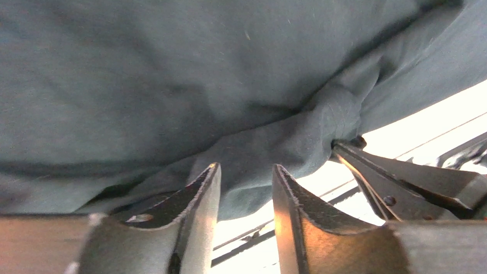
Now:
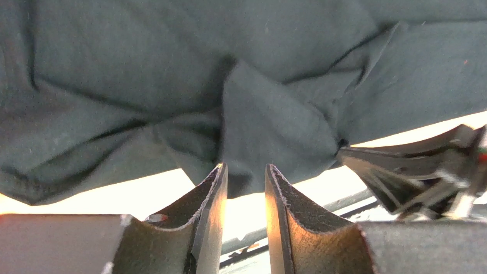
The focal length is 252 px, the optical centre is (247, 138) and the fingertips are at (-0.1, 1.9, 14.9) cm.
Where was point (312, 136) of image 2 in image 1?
[309, 144]
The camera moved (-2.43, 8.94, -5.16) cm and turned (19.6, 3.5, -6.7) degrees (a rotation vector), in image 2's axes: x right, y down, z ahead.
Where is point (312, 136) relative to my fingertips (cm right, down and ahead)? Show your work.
In image 1: (309, 144)
Lens distortion: small
Without the rotation = (309, 144) rotated by (-19.6, -3.5, 6.7) degrees = (290, 241)
Disparity in y = 241 - 136 = 105 px
Pixels from centre = 241 - 138 = 103 px
Depth = (focal length * move down - pixels from centre * move ahead) / disparity = (252 * 8.94 - 103 * (-5.16)) / 105 = (2252.88 - (-531.48)) / 105 = 2784.36 / 105 = 26.5 cm
Right of the camera = (x - centre x) * depth / focal length = (312 - 247) * 26.5 / 252 = 6.8 cm
Down from the camera = (y - centre y) * depth / focal length = (136 - 138) * 26.5 / 252 = -0.2 cm
Offset = (right, down, depth) - fingertips = (6.8, -0.2, 26.5) - (-0.1, 1.9, 14.9) = (6.9, -2.1, 11.6) cm
Between the fingers? no
